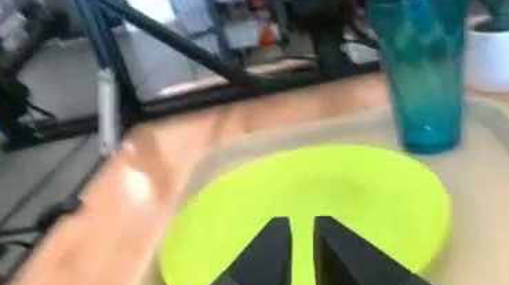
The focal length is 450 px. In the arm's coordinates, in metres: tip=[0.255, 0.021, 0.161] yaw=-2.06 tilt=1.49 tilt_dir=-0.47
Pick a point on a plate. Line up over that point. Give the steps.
Plate: pixel (366, 205)
Where the gripper would land: below the picture
Gap right in the picture ≈ 0.042 m
Gap up in the picture ≈ 0.227 m
Picture right, in the arm's axes = (cos(yaw), sin(yaw)) = (cos(-2.06), sin(-2.06)) = (-0.470, -0.883)
Picture up, in the arm's axes = (-sin(yaw), cos(yaw)) = (0.883, -0.470)
Move = gap right × picture right + gap up × picture up = 0.042 × (-0.470, -0.883) + 0.227 × (0.883, -0.470) = (0.181, -0.144) m
New position = tip + move = (0.255, 0.021) + (0.181, -0.144) = (0.436, -0.123) m
Length of the move = √(0.181² + (-0.144)²) = 0.231 m
Lined up already (within 0.02 m)? 0.231 ≥ 0.02, so no
